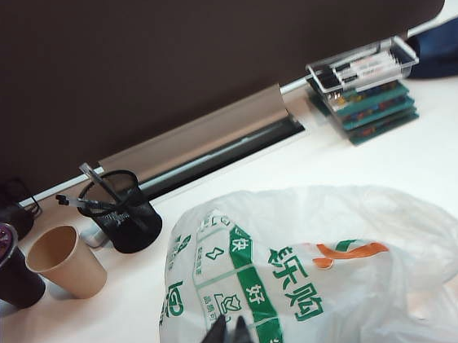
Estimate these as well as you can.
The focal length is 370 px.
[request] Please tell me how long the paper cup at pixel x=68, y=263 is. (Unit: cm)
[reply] 11 centimetres.
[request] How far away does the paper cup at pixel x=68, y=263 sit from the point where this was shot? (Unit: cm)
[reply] 48 centimetres.
